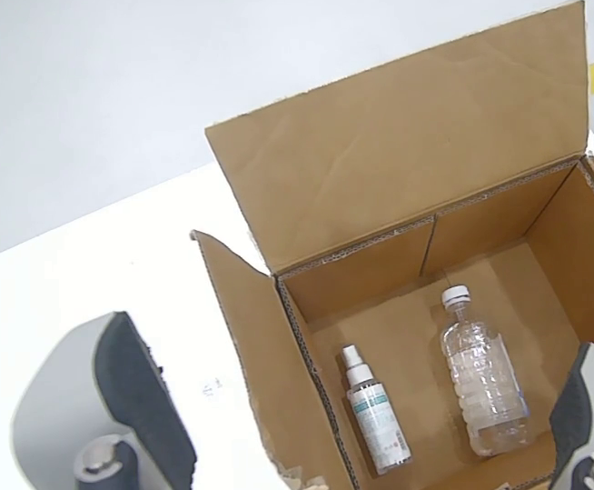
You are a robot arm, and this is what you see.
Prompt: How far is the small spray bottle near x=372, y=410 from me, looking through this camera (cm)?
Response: Depth: 43 cm.

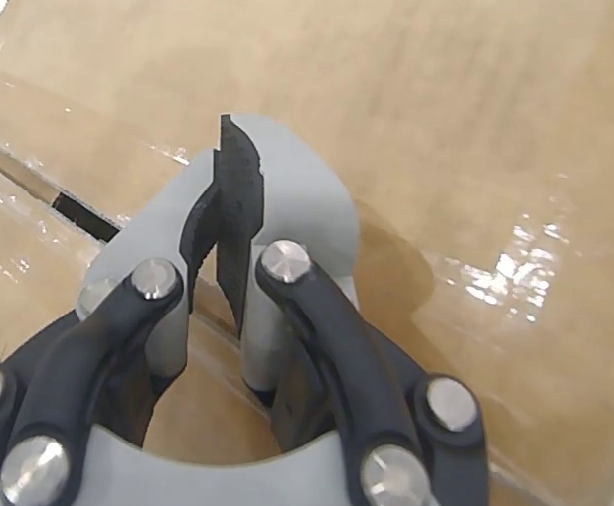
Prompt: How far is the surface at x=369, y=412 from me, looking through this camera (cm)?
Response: Depth: 7 cm.

